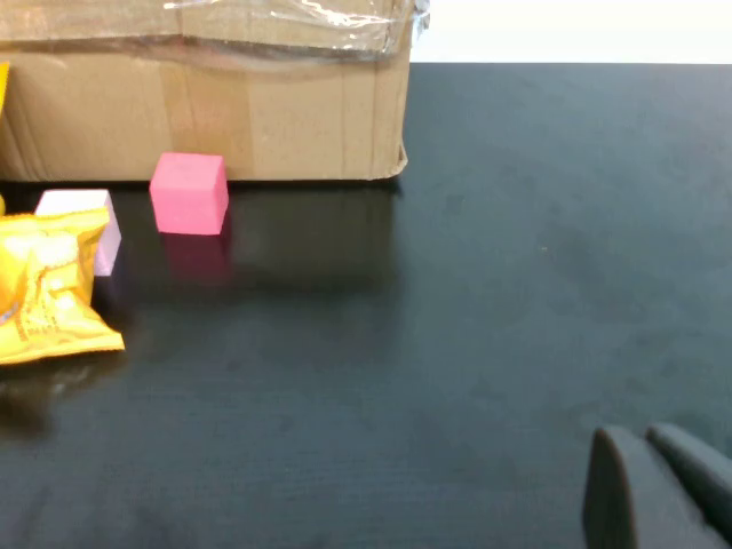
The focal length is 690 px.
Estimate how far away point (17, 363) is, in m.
0.353
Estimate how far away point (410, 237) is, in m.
0.439
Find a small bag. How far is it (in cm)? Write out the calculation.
Location: (46, 287)
Opposite edges: (45, 217), (62, 355)
Size in pixels = sqrt((62 - 45)^2 + (355 - 217)^2) = 139 px
Actual size ≈ 7.1 cm
Distance from the camera = focal length * actual size / size in pixels = 690 * 7.1 / 139 = 35.2 cm
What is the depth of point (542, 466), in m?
0.321
